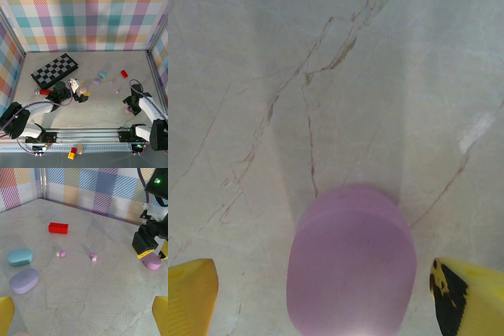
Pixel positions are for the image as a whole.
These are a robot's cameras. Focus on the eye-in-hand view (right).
### How far does the pink case at 350,269 sit to either side of the jaws?
Around 0.008 m to the right.

### Estimate the distance between the camera and the pink case at 350,269.
Somewhere near 0.083 m.

